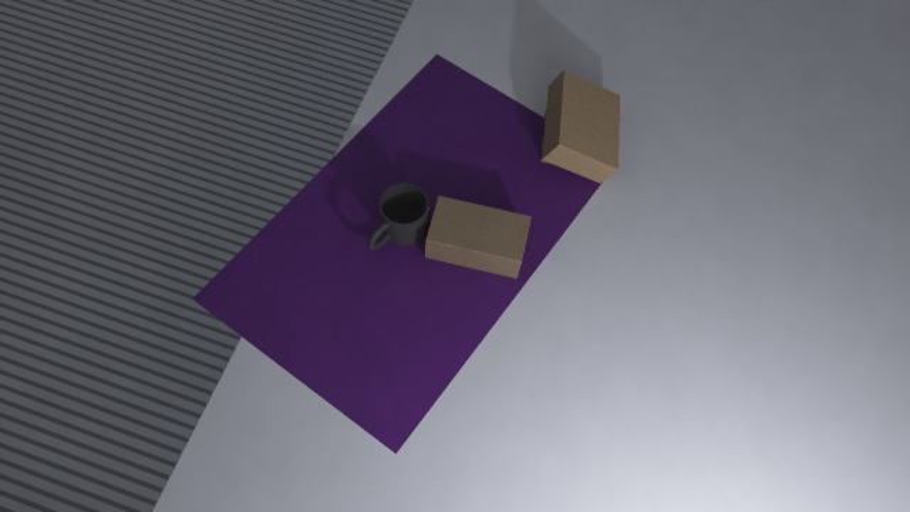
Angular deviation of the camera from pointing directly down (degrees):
28
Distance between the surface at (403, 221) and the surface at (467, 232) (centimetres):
11.2
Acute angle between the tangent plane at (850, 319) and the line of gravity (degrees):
90
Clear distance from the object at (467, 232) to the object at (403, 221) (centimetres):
0.8
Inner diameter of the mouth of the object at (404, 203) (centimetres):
6.6
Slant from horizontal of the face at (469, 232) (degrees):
0
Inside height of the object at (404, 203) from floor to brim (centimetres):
5.7
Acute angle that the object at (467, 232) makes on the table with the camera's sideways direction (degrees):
13
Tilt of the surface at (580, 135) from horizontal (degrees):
23
